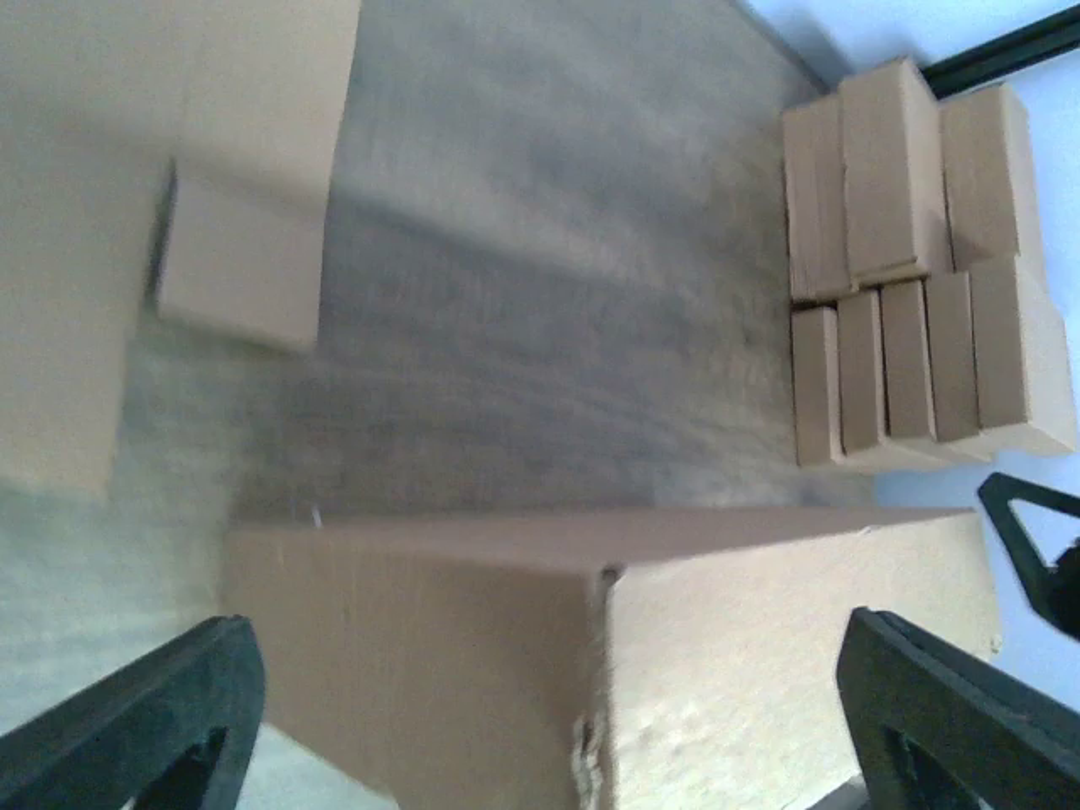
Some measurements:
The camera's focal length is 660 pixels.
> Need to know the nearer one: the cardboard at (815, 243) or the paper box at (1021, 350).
the paper box
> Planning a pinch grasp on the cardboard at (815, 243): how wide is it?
~1.8 inches
